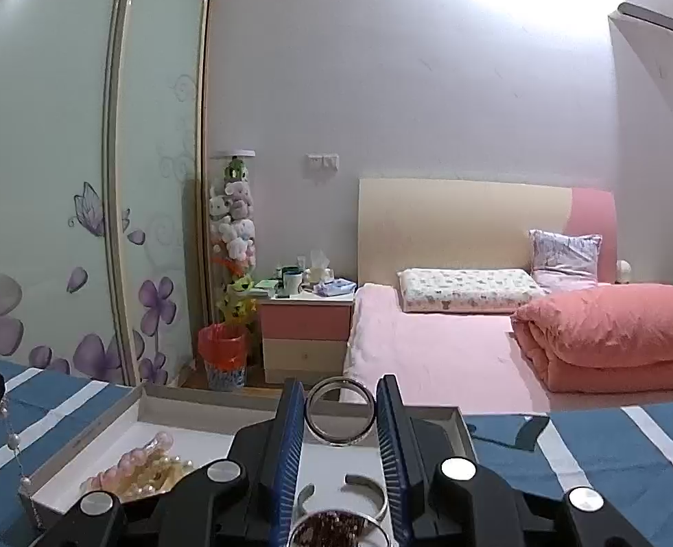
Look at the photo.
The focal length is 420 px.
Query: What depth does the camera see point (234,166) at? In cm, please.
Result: approx. 211.1 centimetres
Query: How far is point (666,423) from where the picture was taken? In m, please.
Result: approx. 0.344 metres
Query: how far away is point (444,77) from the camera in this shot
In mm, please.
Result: approx. 2090 millimetres
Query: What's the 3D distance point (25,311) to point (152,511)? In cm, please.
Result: approx. 133.1 centimetres
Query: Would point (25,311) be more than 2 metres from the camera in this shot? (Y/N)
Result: N
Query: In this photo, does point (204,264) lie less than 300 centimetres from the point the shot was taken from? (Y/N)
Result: Y
